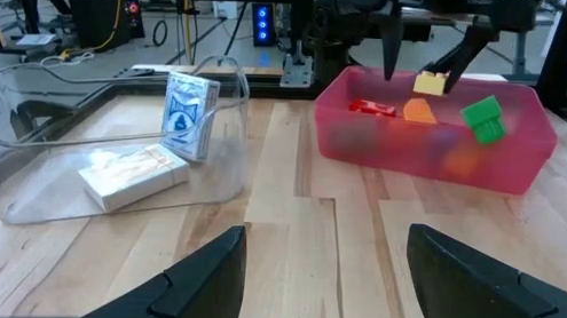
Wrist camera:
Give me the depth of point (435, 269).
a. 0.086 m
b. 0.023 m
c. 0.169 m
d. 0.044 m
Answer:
a.
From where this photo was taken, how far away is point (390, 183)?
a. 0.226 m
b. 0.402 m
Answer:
b.
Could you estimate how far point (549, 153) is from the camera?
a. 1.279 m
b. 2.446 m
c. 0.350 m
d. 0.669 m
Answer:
c.
